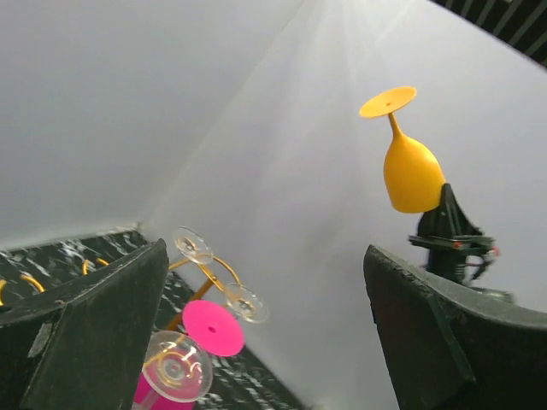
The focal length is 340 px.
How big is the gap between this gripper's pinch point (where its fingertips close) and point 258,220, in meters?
0.79

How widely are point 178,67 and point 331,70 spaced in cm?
37.8

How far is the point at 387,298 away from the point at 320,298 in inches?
31.45

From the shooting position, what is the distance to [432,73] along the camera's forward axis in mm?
759

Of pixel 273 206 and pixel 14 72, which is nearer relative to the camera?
pixel 14 72

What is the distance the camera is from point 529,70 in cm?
69.1

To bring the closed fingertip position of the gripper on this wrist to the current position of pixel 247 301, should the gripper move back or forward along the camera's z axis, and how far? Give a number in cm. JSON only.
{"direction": "forward", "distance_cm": 30.0}

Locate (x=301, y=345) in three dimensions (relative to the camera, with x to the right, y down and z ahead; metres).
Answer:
(0.092, 0.374, 0.905)

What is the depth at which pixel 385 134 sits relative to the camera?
2.627 feet

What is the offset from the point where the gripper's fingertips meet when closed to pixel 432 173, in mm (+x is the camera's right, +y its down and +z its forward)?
(235, -66, 323)

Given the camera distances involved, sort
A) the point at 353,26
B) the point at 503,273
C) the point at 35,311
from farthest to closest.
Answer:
the point at 353,26 > the point at 503,273 > the point at 35,311

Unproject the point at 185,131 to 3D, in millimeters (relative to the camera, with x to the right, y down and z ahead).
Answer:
(-226, -208, 923)

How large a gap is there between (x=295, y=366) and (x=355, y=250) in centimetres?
36.2

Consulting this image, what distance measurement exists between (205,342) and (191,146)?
0.74m

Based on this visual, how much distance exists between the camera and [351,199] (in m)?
0.84

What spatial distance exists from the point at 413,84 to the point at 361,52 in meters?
0.15

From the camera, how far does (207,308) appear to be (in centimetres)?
38.2

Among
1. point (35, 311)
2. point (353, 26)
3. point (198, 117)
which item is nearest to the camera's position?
point (35, 311)

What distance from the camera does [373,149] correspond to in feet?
2.67

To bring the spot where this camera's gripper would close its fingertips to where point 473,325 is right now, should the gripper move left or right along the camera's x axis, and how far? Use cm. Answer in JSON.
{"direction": "right", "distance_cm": 4.4}

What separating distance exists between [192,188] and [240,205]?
0.560 ft

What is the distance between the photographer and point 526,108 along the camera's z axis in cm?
69.3

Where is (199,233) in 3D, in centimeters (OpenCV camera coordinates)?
(-20.4, 7.9, 101.3)

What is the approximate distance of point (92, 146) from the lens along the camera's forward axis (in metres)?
0.71

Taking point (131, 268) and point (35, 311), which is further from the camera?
point (131, 268)

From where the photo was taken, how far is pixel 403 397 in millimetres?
104
